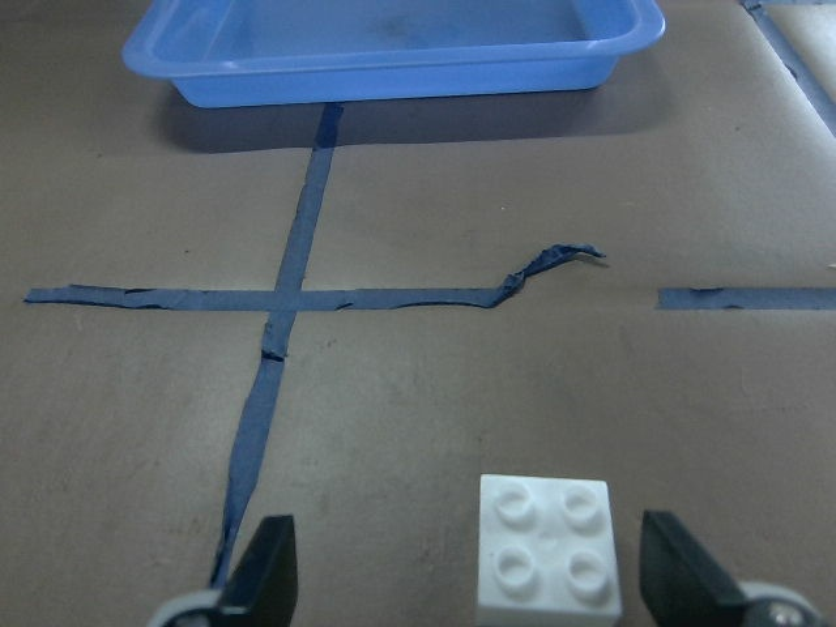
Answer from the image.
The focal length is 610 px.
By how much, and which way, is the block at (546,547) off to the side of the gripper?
right: 1.8 cm
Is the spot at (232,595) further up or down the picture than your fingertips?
down
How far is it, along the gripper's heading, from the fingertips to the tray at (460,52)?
13.0 cm
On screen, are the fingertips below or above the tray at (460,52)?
below
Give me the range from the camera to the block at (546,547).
14.3 cm
